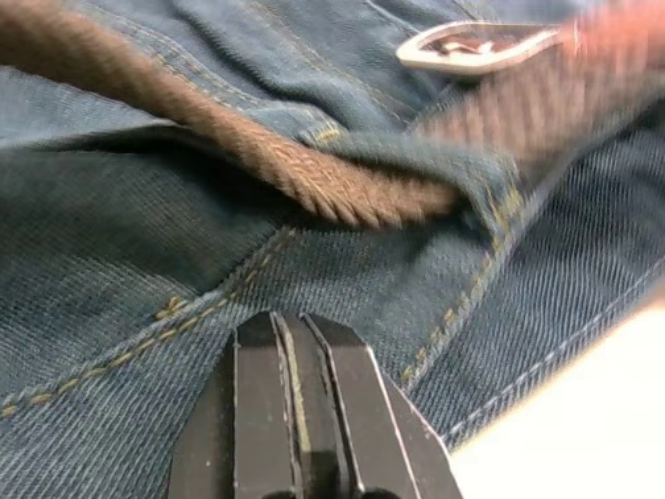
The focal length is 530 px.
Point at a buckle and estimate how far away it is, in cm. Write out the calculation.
Location: (467, 46)
Edge pixels: (397, 49), (545, 49)
Span in the image = 545 - 397 = 148 px
True span ≈ 4.2 cm
Distance from the camera = focal length * true span / span in the image = 530 * 4.2 / 148 = 15.0 cm
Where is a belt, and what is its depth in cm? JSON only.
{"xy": [348, 198], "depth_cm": 10.9}
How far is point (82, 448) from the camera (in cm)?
8.2
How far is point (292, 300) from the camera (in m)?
0.105
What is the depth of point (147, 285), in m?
0.100
